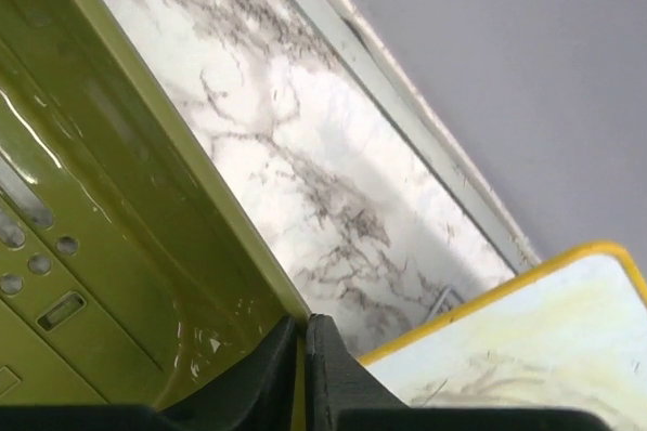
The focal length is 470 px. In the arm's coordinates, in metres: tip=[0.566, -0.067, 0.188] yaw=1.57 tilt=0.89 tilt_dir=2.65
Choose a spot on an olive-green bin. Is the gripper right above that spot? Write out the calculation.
Olive-green bin: pixel (76, 282)
Going straight down, the gripper lands at: (194, 276)
Offset right in the picture ≈ -0.056 m
Offset up in the picture ≈ 0.001 m
Picture right, in the arm's axes = (cos(yaw), sin(yaw)) = (cos(1.57), sin(1.57)) = (0.001, 1.000)
Picture up, in the arm's axes = (-sin(yaw), cos(yaw)) = (-1.000, 0.001)
Move = offset right * picture right + offset up * picture up = -0.056 * (0.001, 1.000) + 0.001 * (-1.000, 0.001) = (-0.001, -0.056) m
Target = tip + move = (0.566, -0.067) + (-0.001, -0.056) = (0.565, -0.123) m
Length of the move = sqrt((-0.001)^2 + (-0.056)^2) = 0.056 m
Lined up (within 0.02 m)? 0.056 >= 0.02, so no
